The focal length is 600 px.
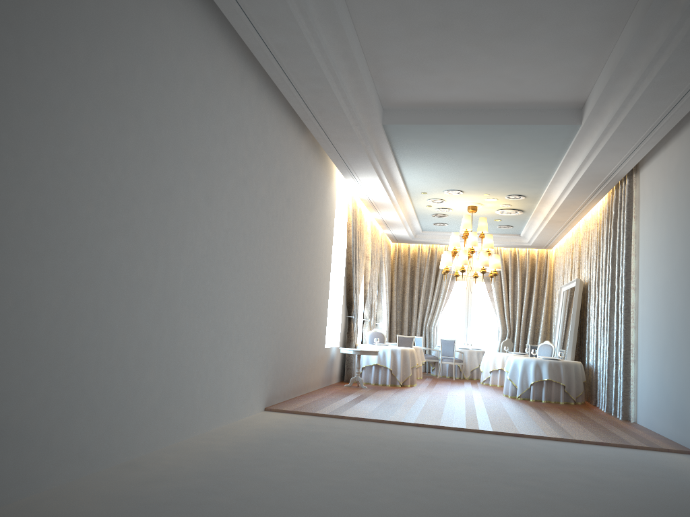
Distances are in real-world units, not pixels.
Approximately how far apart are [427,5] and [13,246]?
15.4 feet

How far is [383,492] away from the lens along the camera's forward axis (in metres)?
4.44

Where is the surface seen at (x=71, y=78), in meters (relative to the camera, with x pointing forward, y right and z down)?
(3.94, -1.81, -1.19)

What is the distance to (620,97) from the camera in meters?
7.32

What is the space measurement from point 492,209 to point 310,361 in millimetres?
6640

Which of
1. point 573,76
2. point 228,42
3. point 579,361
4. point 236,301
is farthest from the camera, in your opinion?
point 579,361

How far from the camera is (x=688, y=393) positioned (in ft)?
24.2

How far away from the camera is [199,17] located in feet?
18.8

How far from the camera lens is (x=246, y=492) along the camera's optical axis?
418cm

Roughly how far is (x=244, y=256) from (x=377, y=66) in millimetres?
3017

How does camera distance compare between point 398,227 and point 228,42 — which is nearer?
point 228,42

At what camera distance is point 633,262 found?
9932mm

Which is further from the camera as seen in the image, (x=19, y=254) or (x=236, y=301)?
(x=236, y=301)

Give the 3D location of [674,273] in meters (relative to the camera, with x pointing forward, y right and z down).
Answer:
(8.12, 4.47, 0.21)

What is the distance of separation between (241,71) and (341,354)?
25.4ft

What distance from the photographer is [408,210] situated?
1518cm

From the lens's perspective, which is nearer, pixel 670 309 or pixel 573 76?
pixel 573 76

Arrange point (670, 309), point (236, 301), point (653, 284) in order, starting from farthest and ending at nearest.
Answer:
point (653, 284) → point (670, 309) → point (236, 301)

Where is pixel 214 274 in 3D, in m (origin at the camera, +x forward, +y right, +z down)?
(6.34, -1.38, 0.18)

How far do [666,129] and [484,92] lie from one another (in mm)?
2415

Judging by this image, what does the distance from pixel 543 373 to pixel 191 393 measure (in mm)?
8173

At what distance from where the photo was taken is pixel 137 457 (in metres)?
4.97

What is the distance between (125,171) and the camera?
182 inches
